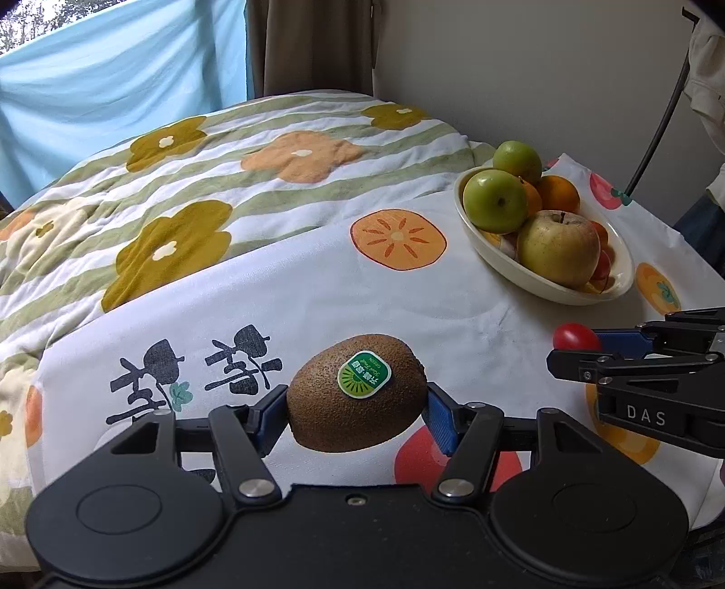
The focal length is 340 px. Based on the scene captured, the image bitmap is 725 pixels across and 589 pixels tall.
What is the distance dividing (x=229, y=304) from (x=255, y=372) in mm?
63

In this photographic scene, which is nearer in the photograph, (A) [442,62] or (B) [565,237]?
(B) [565,237]

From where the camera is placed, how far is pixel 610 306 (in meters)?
0.256

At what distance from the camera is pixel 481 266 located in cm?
27.5

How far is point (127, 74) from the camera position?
0.822m

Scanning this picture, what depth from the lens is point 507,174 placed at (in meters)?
0.233

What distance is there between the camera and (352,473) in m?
0.171

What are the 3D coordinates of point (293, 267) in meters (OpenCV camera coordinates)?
(-0.050, -0.037, 0.264)

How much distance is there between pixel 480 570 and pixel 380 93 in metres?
1.581

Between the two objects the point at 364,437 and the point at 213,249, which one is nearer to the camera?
the point at 364,437

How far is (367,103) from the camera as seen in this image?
1.018 meters

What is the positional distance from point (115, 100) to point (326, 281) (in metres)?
1.365

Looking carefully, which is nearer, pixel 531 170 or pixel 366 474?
pixel 366 474

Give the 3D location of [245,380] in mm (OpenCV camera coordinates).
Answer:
(-70, 42, 202)

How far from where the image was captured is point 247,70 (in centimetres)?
108.9

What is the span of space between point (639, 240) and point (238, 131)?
3.195 feet

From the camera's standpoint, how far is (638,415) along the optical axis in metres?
0.094

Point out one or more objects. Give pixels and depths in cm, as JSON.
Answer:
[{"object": "kiwi", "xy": [357, 392], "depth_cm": 12.3}]
